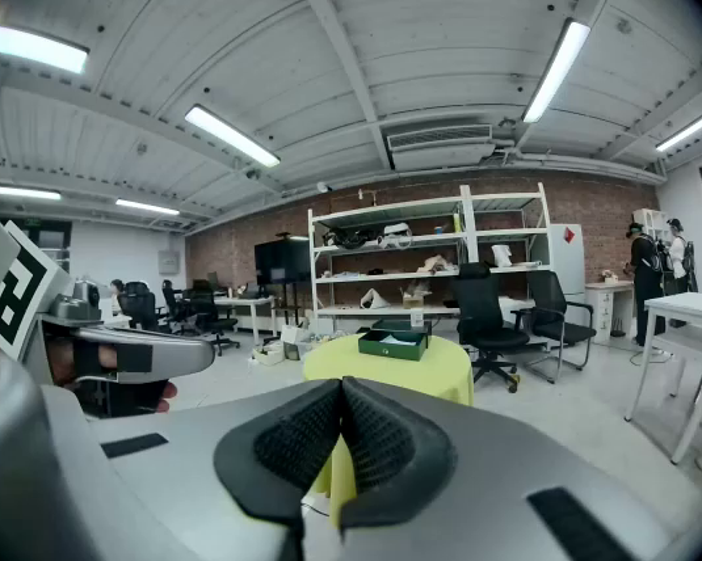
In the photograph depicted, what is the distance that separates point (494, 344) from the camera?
144.8 centimetres

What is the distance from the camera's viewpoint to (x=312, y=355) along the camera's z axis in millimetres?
796

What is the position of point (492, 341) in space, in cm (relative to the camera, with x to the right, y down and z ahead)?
(121.6, 51.9, 147.9)

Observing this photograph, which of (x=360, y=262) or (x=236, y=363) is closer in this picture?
(x=236, y=363)

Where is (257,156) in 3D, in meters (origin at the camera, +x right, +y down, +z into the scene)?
(-1.164, -1.577, 2.128)

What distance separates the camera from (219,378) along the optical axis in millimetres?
2027

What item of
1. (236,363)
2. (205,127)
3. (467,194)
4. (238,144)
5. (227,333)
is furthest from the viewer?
(227,333)

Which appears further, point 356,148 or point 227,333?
point 227,333

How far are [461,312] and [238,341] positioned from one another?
3.685m

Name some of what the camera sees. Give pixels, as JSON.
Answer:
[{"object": "dark green box", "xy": [391, 341]}]

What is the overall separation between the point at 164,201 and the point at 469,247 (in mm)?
5346

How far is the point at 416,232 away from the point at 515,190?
179.0cm

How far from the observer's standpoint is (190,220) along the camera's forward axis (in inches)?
169.16

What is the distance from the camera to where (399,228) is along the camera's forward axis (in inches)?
94.62

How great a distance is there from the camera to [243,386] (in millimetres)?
1890

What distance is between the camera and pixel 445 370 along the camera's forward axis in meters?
0.590

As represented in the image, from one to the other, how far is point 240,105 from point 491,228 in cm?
365.7

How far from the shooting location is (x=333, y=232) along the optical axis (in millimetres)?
2728
